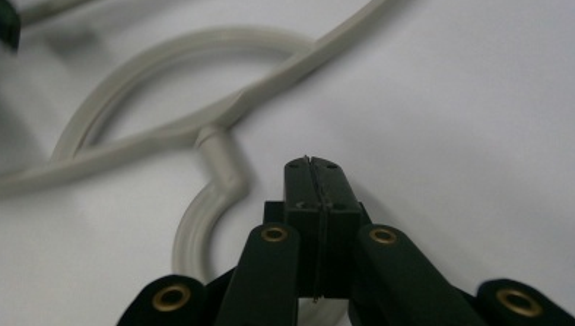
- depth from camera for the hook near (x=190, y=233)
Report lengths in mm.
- About 124 millimeters
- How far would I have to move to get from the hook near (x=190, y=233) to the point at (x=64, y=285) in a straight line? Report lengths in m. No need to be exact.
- About 0.05 meters
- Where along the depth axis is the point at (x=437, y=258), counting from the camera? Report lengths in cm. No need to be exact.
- About 12 centimeters
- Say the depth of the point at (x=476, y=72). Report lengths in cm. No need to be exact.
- About 15 centimeters
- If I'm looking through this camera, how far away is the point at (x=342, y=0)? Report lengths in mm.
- About 179 millimeters
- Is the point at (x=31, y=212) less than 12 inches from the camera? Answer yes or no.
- Yes
